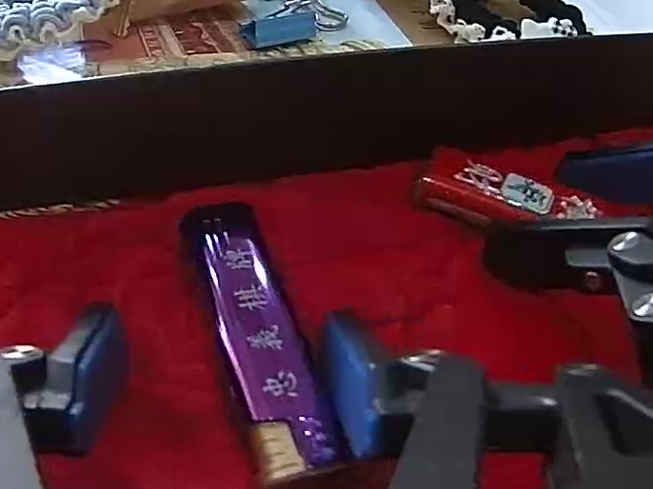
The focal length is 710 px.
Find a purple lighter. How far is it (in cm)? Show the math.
Pixel: (268, 340)
Opposite edges: (222, 352), (296, 329)
Size in the image = √((296 − 222)² + (352 − 329)²) = 77 px
Real size ≈ 1.7 cm
Depth = focal length × real size / size in the image = 710 × 1.7 / 77 = 15.7 cm
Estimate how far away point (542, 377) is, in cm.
15.6
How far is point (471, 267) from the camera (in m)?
0.185
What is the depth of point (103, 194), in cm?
20.0
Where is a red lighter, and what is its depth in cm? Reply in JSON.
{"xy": [478, 194], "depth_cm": 19.4}
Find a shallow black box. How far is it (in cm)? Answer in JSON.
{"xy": [297, 140], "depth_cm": 20.3}
